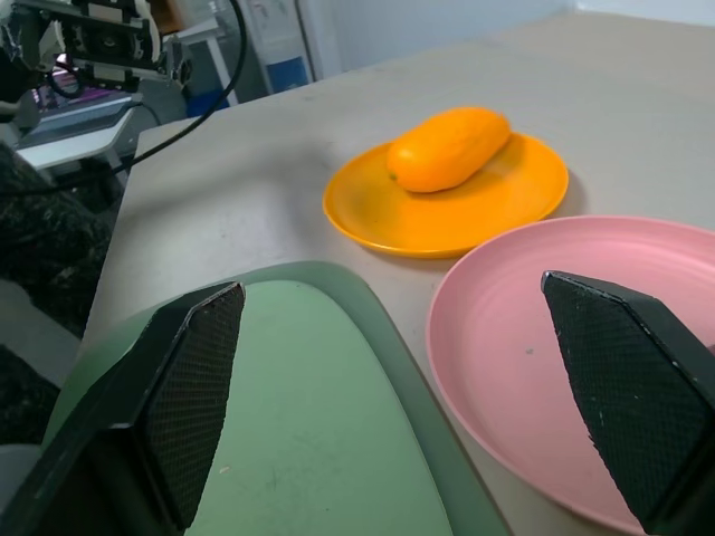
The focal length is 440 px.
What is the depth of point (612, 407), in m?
0.08
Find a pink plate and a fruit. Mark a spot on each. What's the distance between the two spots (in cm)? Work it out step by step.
Pink plate: at (495, 357), depth ≈ 23.1 cm
Fruit: at (442, 151), depth ≈ 34.9 cm
Gap across the image ≈ 13.9 cm
Depth gap = 34.9 − 23.1 = 11.8 cm
Distance = √(gap across the image² + depth gap²) = √(13.9² + 11.8²) = 18.2 cm
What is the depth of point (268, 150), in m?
0.52
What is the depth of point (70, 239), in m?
0.79
